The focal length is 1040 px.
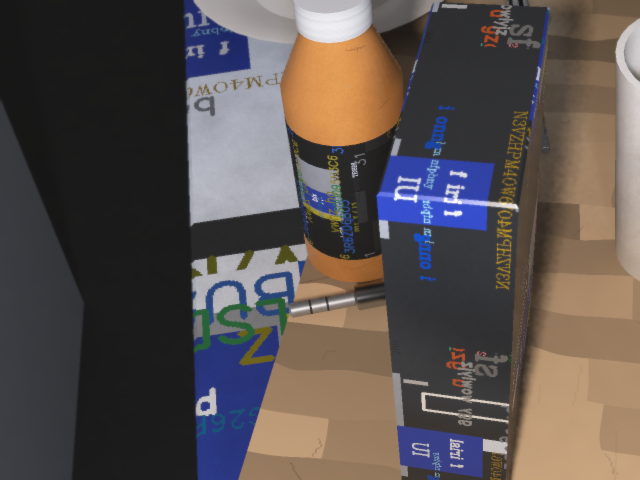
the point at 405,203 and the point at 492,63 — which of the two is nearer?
the point at 405,203

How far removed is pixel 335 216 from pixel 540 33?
150 mm

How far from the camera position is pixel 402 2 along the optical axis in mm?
604

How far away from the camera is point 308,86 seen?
40.2 cm

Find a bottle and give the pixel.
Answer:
(340, 132)

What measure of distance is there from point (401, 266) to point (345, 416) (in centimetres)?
14.5

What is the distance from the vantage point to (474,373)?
32.0cm

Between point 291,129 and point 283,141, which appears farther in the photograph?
point 283,141

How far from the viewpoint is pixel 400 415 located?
1.134ft

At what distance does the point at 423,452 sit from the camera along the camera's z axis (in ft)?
1.177

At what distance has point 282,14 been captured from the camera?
61.9cm

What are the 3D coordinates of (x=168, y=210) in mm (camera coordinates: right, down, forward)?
(-273, -53, 1869)

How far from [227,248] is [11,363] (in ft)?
2.908

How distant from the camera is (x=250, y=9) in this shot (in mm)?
617

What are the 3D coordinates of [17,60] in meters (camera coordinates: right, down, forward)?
(-0.655, -0.389, 2.249)

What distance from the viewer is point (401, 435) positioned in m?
0.354

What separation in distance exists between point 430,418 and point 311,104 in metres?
0.133

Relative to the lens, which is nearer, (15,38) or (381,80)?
(381,80)
